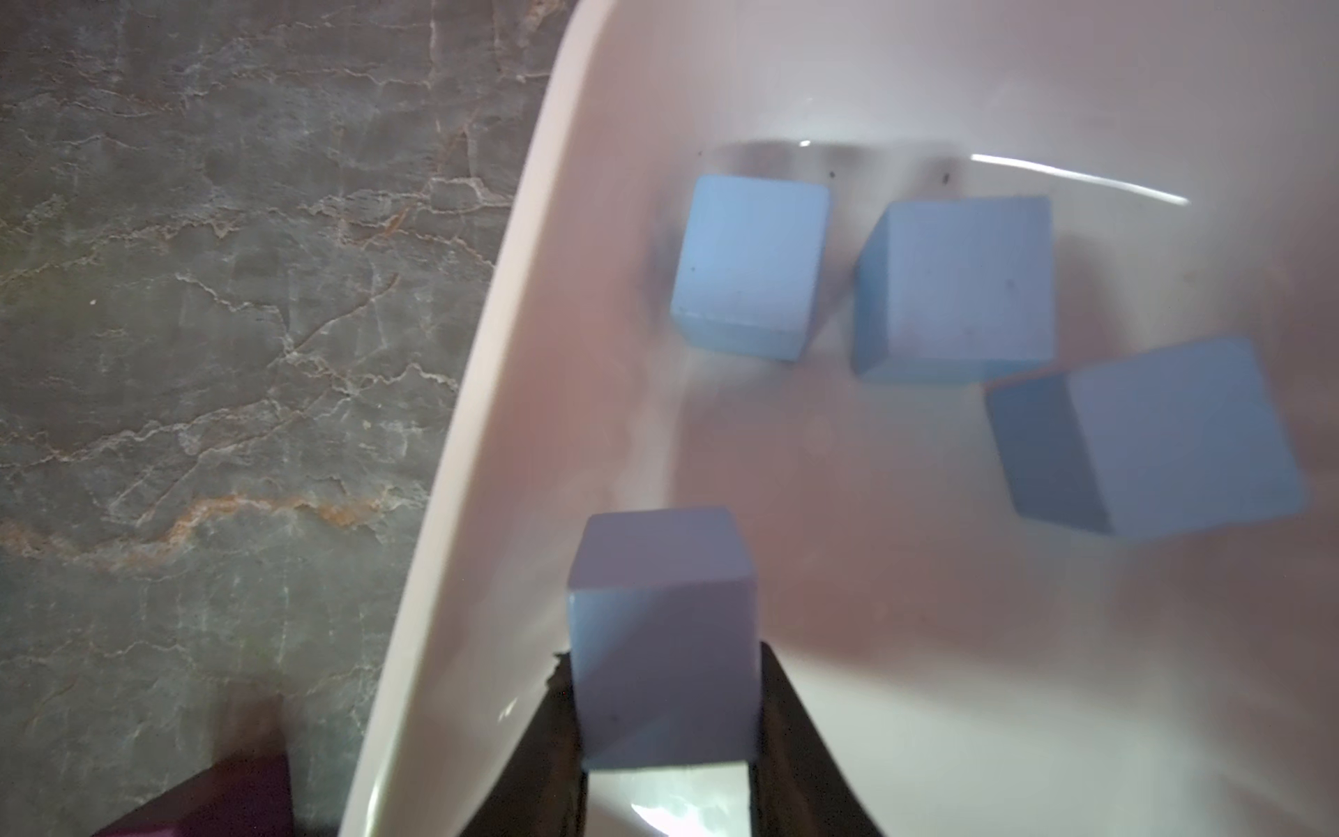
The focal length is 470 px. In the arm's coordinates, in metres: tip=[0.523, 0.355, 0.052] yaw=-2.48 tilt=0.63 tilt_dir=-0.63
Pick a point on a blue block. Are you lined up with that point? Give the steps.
Blue block: pixel (663, 623)
Going straight down, the gripper lands at: (663, 678)
Gap right in the picture ≈ 0.005 m
Gap up in the picture ≈ 0.018 m
Picture right, in the arm's axes = (cos(yaw), sin(yaw)) = (cos(-2.48), sin(-2.48)) = (-0.789, -0.614)
Picture up, in the arm's axes = (-sin(yaw), cos(yaw)) = (0.614, -0.789)
Move = gap right × picture right + gap up × picture up = 0.005 × (-0.789, -0.614) + 0.018 × (0.614, -0.789) = (0.007, -0.017) m
New position = tip + move = (0.523, 0.355) + (0.007, -0.017) = (0.530, 0.338) m
Length of the move = √(0.007² + (-0.017)²) = 0.018 m
Lined up (within 0.02 m)? 0.018 < 0.02, so yes
